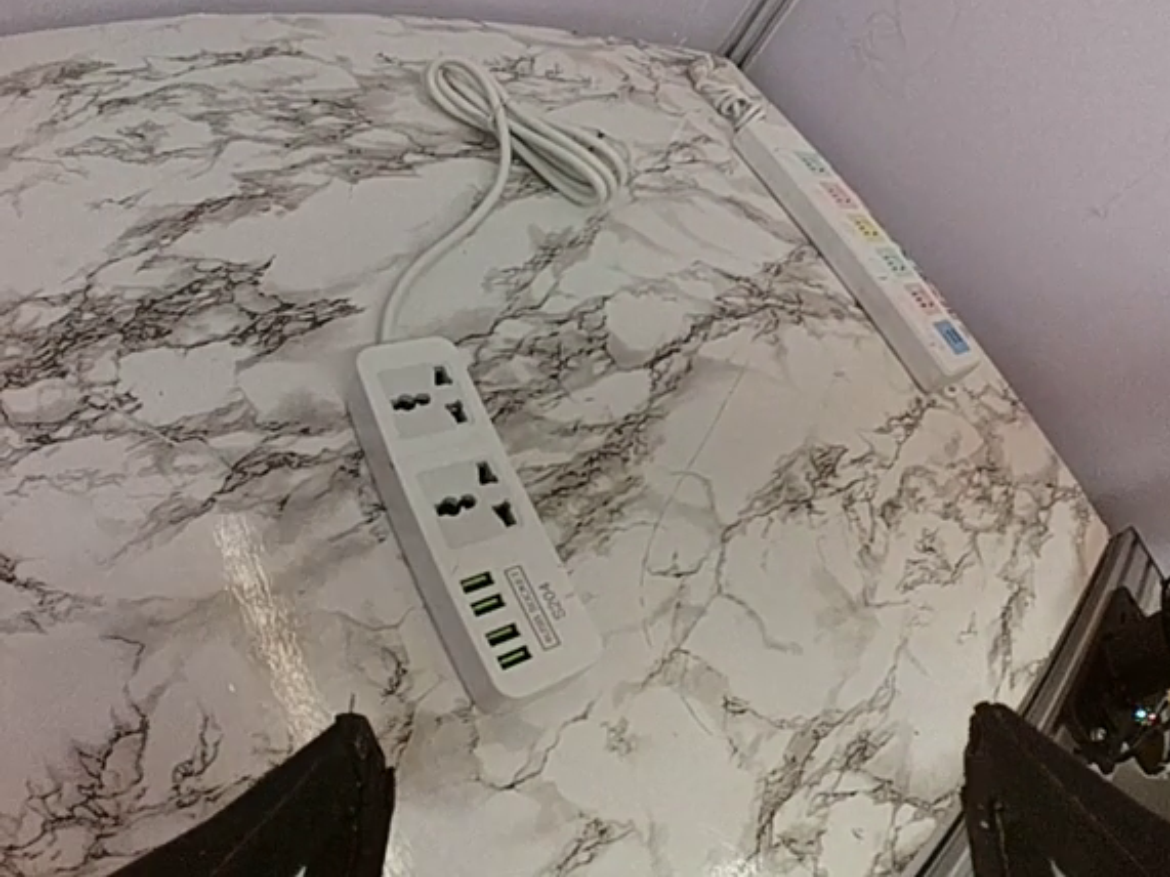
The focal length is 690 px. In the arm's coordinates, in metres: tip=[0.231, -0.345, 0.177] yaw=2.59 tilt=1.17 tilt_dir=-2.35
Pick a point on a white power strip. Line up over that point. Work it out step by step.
White power strip: at (498, 595)
Spot straight below the gripper: (446, 814)
Gap right in the image ≈ 0.005 m
Gap up in the image ≈ 0.082 m
Image right, in the arm's axes = (cos(yaw), sin(yaw)) = (cos(2.59), sin(2.59)) = (-0.852, 0.524)
Image up, in the arm's axes = (-sin(yaw), cos(yaw)) = (-0.524, -0.852)
Move = gap right × image right + gap up × image up = 0.005 × (-0.852, 0.524) + 0.082 × (-0.524, -0.852) = (-0.047, -0.067) m
Target = tip + move = (0.231, -0.345) + (-0.047, -0.067) = (0.184, -0.412) m
Length of the move = √((-0.047)² + (-0.067)²) = 0.082 m
Already lined up (within 0.02 m)? 0.082 ≥ 0.02, so no
